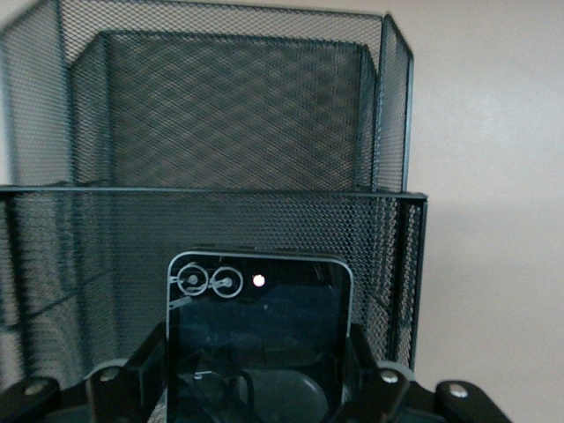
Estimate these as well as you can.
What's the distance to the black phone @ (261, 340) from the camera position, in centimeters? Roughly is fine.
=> 13 centimeters
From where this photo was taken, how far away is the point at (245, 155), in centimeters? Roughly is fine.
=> 33 centimeters
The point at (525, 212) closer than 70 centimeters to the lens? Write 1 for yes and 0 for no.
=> 1
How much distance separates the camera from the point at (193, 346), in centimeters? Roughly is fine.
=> 13 centimeters
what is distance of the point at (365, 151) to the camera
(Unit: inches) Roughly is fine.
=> 13 inches
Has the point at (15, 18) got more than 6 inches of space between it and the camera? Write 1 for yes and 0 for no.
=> 1
